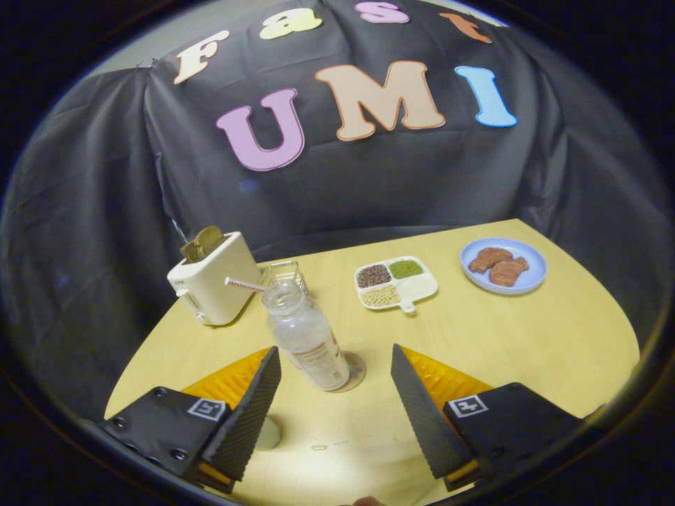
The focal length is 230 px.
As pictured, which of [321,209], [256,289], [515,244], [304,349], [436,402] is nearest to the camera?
[436,402]

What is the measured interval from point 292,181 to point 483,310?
0.71 metres

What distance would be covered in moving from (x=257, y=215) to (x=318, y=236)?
25.6cm

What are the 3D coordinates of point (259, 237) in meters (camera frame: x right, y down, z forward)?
(-0.311, -0.071, 0.888)

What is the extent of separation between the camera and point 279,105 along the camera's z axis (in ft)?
1.96

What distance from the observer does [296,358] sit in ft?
0.69

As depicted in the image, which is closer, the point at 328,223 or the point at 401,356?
the point at 401,356

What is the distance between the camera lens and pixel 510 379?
0.651 feet

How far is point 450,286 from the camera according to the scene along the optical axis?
1.365 feet

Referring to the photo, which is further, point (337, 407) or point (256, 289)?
point (256, 289)

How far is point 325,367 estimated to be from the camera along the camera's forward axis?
227 millimetres

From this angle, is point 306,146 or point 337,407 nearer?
point 337,407

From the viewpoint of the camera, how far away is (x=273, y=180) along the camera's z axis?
2.486 feet

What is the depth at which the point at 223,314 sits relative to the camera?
0.45m

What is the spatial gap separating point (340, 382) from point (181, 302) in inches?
24.28

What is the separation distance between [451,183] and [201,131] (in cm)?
94.5

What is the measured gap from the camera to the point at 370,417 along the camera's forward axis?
217 millimetres

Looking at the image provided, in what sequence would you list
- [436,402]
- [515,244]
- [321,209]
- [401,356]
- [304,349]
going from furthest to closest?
[321,209] → [515,244] → [304,349] → [401,356] → [436,402]

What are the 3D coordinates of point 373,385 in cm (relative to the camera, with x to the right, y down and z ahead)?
(4.9, 21.0, 26.7)

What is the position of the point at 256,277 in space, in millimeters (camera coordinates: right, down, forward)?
(-224, 75, 605)

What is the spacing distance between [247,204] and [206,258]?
17.91 inches

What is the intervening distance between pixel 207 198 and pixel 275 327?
0.86 meters

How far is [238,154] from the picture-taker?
71.5 centimetres
